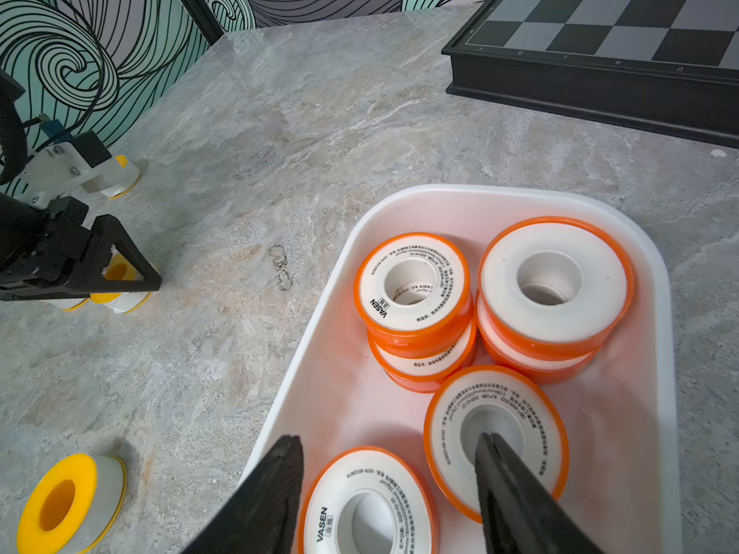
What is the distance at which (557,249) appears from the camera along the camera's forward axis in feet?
0.540

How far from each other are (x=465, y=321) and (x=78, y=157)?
0.382 m

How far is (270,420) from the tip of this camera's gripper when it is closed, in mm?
83

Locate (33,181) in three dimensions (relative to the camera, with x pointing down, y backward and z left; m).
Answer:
(-0.078, -0.287, 0.296)

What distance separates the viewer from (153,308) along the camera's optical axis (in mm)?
324

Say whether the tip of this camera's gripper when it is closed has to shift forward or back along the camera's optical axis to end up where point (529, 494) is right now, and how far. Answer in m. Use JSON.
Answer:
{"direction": "back", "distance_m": 0.026}

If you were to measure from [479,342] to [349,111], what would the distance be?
1.030 feet

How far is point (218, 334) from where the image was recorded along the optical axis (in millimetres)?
281

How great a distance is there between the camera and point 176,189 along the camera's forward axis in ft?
1.380

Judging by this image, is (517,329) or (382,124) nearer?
(517,329)

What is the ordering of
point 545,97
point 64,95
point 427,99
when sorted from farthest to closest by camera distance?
point 64,95
point 427,99
point 545,97

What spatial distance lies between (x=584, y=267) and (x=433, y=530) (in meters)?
0.141

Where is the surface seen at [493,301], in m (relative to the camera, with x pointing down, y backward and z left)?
(0.012, -0.163, -0.067)

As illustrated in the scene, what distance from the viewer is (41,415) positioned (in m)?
0.304

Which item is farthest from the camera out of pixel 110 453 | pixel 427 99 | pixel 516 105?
pixel 427 99

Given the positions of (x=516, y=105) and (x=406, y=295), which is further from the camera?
(x=516, y=105)

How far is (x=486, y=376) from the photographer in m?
0.169

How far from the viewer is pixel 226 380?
25.6cm

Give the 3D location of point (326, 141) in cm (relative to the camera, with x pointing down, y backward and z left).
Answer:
(-15.1, -37.1, 5.0)

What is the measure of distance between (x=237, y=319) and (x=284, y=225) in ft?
0.323

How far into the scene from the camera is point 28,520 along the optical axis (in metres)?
0.227

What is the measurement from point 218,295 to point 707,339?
14.25 inches

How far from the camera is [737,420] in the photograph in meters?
0.149

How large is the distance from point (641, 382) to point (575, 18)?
1.016 ft

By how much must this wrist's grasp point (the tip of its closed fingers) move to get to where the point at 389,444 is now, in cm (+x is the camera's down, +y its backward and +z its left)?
(4.6, -9.5, -0.8)

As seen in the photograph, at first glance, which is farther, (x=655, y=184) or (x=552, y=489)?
(x=655, y=184)

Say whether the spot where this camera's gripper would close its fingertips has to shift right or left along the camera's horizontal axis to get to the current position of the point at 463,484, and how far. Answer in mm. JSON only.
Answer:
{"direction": "right", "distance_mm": 41}
